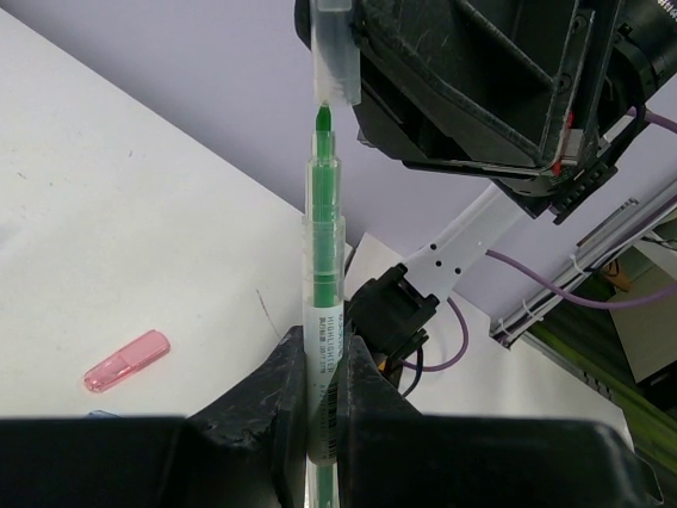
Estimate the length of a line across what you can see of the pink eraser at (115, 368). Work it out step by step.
Real span ≈ 8.3 cm
Endpoints: (87, 387), (165, 337)
Span in pixels = sqrt((165 - 87)^2 + (387 - 337)^2) = 93 px
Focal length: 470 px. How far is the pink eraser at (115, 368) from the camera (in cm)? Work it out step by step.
Depth = focal length * real span / span in pixels = 470 * 8.3 / 93 = 41.9 cm
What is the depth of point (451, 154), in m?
0.148
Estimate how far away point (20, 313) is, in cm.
41.3
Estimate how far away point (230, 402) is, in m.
0.089
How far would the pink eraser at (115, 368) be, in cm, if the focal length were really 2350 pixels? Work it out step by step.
Depth = focal length * real span / span in pixels = 2350 * 8.3 / 93 = 209.7 cm
